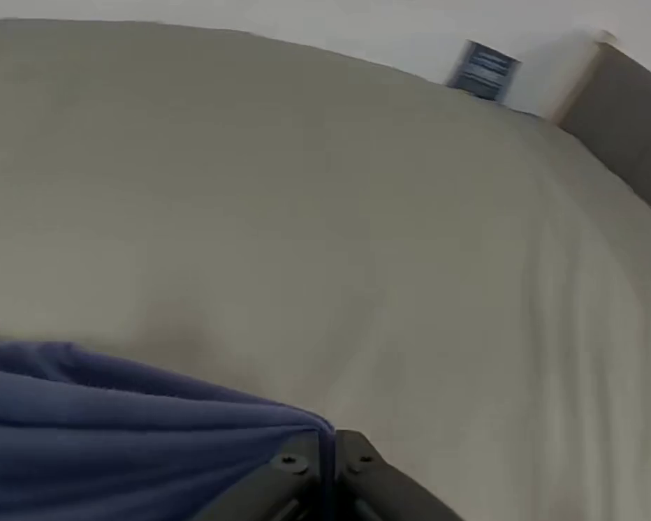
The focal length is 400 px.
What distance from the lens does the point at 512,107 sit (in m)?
1.052

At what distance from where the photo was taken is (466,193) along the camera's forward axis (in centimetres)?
50.8

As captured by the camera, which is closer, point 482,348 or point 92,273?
point 92,273

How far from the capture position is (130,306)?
0.243 meters

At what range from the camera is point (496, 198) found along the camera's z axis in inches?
20.77

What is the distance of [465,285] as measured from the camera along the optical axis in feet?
1.238

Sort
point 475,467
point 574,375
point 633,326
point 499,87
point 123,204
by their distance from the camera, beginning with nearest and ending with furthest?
point 475,467, point 123,204, point 574,375, point 633,326, point 499,87

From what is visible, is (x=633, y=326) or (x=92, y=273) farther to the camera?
(x=633, y=326)

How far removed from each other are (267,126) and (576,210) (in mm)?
532

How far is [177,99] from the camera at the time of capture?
440mm

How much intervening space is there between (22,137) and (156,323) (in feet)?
0.852

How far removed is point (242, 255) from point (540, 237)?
414mm

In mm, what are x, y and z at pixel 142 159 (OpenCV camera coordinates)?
(-174, -96, 344)

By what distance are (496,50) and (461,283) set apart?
87.7 centimetres

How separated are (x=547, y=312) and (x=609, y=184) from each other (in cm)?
58.5

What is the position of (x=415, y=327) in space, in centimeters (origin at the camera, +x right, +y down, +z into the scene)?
(7.4, 5.5, 31.8)

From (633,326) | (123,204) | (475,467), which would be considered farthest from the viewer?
(633,326)

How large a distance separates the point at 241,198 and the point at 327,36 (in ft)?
2.218

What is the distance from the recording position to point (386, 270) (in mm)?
353

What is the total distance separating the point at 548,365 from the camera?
1.116 ft

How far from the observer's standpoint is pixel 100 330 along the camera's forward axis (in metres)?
0.223

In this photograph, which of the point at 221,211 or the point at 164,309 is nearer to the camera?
the point at 164,309

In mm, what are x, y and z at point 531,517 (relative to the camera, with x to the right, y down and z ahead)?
(151, 188, 227)
